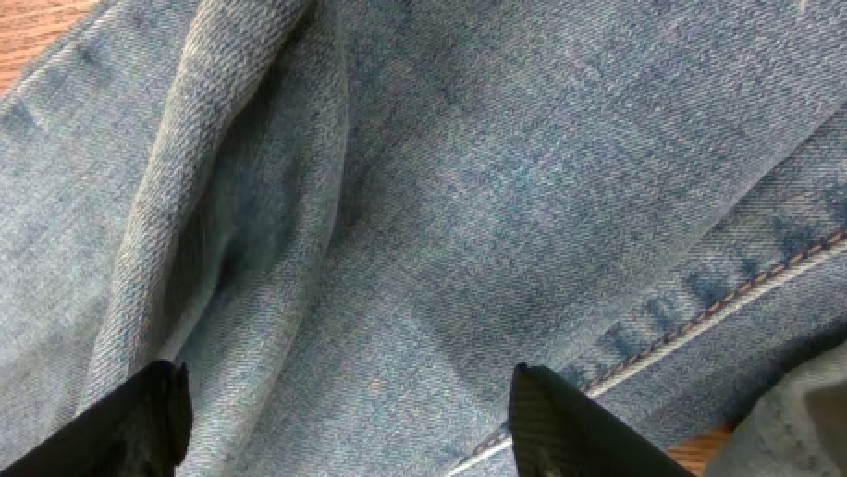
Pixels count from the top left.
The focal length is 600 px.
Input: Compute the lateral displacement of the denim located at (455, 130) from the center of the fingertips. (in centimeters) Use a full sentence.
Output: The left-right offset of the denim located at (455, 130) with respect to the end effector is 2.1 cm right.
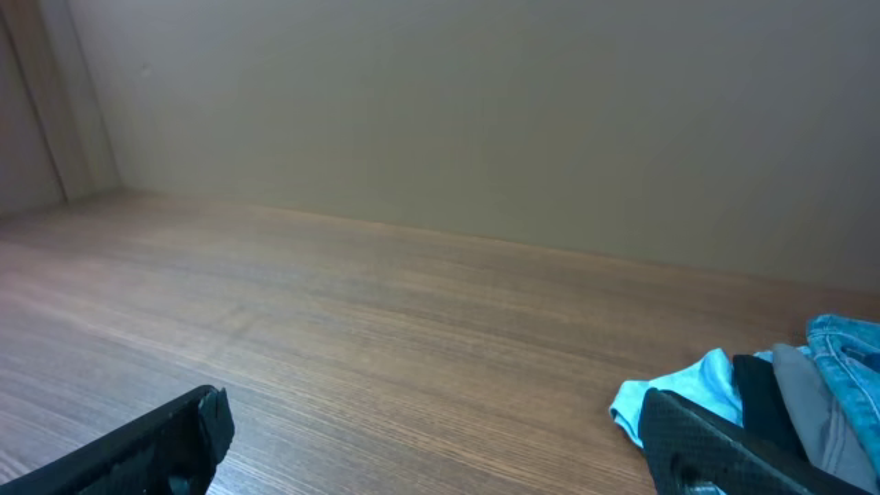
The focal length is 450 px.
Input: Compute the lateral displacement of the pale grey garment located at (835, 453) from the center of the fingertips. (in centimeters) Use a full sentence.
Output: The left-right offset of the pale grey garment located at (835, 453) with respect to the end effector is 24.2 cm right.
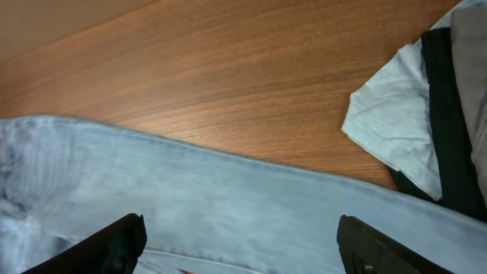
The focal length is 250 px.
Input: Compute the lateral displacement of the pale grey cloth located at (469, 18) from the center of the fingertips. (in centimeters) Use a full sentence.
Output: The left-right offset of the pale grey cloth located at (469, 18) with respect to the end effector is 24.7 cm right.
